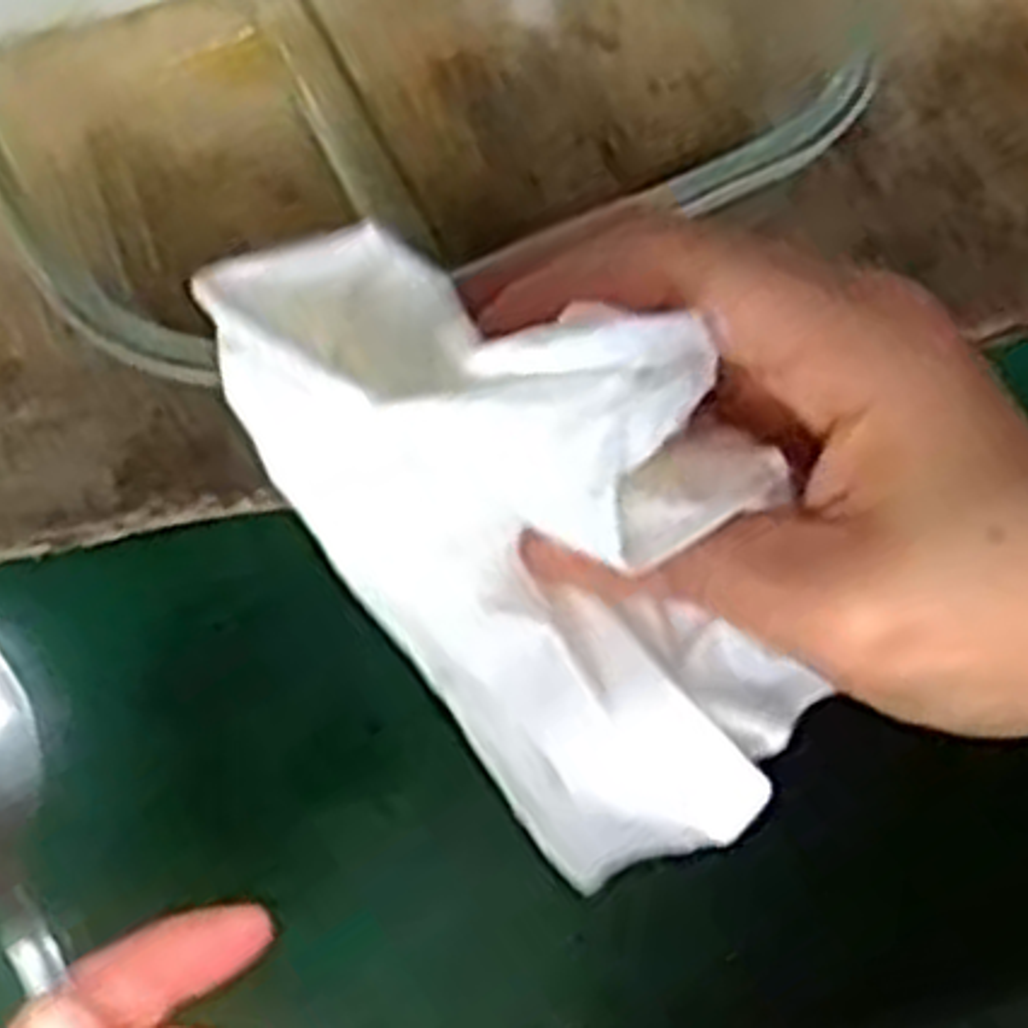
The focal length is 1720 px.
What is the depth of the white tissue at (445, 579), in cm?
27.1
